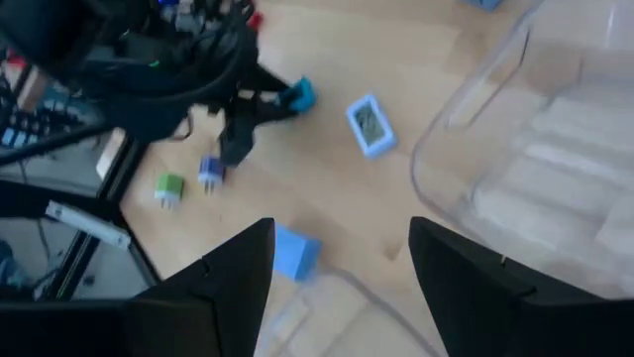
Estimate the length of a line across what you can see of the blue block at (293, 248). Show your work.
Real size ≈ 4.4 cm
Opposite edges: (283, 274), (299, 234)
Apparent size = √((299 - 283)² + (274 - 234)²) = 43 px
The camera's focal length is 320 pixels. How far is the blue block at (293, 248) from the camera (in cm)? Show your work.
Distance = focal length · real size / apparent size = 320 · 4.4 / 43 = 32.7 cm
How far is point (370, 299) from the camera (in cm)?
30.3
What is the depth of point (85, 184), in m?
0.669
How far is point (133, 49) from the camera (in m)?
0.252
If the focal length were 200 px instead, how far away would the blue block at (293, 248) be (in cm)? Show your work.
Distance = focal length · real size / apparent size = 200 · 4.4 / 43 = 20.5 cm
